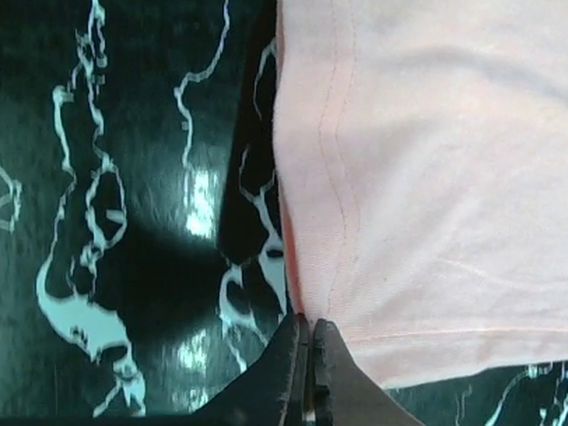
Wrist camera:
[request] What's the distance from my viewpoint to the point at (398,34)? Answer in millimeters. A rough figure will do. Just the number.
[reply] 188
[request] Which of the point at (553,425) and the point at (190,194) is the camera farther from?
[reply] point at (553,425)
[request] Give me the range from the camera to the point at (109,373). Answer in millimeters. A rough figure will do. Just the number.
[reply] 173
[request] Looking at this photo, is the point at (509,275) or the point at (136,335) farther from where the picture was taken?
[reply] point at (509,275)
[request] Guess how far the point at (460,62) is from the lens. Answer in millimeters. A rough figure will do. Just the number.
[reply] 195
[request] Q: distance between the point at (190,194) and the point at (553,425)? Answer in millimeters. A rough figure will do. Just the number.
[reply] 206
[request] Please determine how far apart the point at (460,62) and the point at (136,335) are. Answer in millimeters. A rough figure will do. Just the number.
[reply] 146
